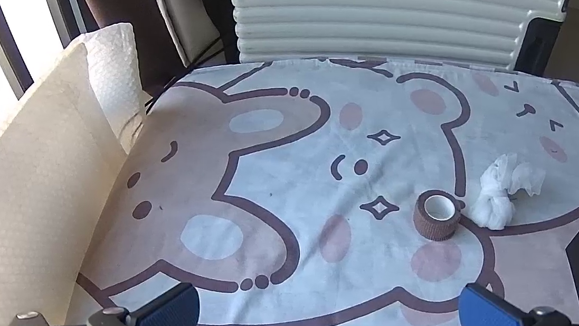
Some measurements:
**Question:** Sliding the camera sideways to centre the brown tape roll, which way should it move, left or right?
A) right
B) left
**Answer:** A

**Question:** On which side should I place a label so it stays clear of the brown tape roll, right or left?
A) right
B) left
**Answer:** B

